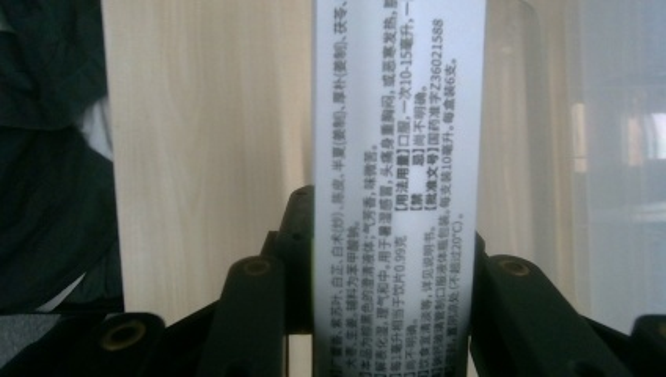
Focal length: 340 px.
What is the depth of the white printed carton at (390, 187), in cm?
6.5
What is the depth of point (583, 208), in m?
0.338
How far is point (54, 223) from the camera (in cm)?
35.6
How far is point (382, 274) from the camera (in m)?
0.067
